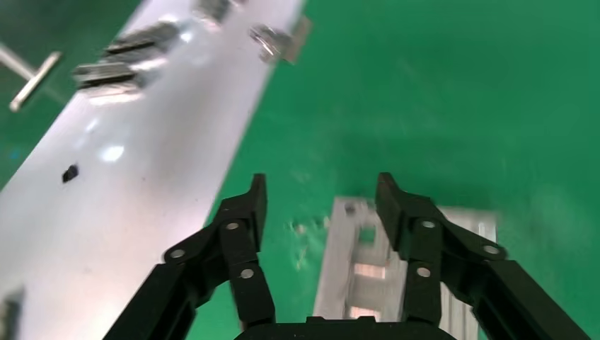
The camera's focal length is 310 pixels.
the surface at (577,53) distance from viewpoint - 0.27 m
the surface at (134,144) z distance from camera - 0.47 m
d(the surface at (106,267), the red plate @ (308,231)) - no red plate visible
